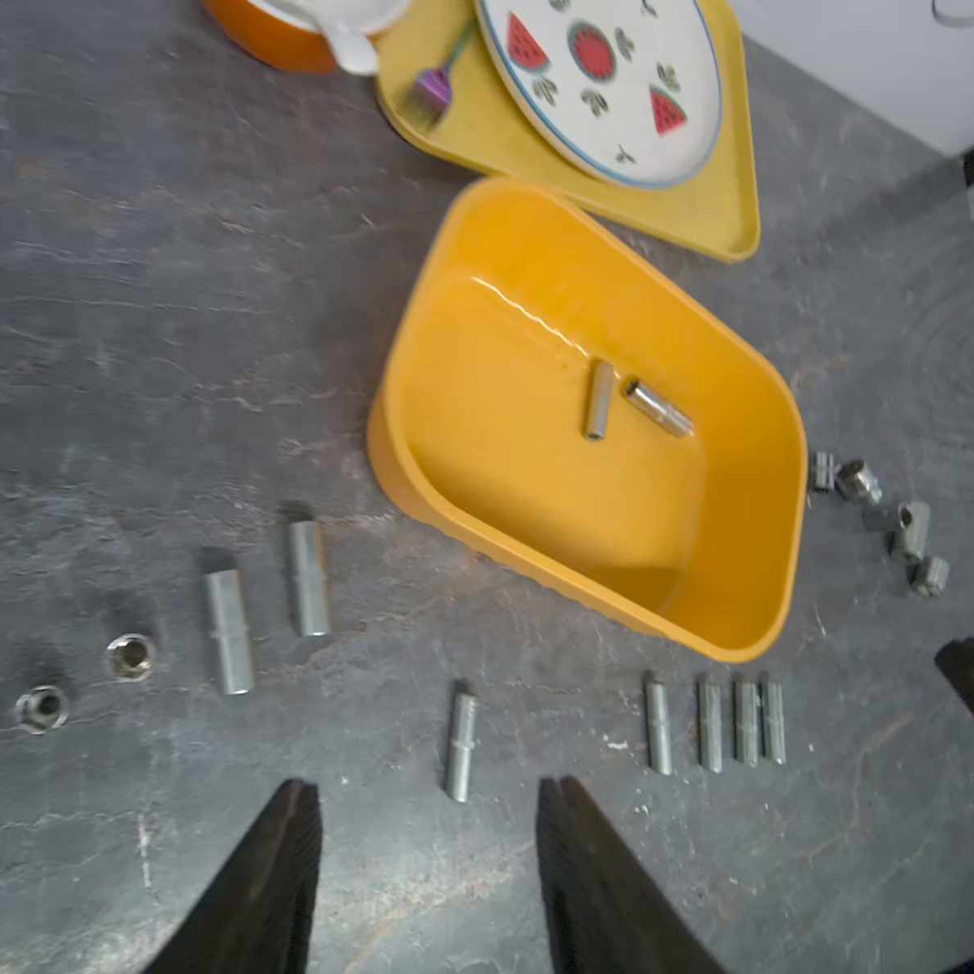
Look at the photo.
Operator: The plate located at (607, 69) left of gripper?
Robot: no
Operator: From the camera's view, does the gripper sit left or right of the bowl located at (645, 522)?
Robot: left
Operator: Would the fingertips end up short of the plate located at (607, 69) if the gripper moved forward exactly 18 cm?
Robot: yes
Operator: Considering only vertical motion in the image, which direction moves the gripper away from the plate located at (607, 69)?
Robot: down
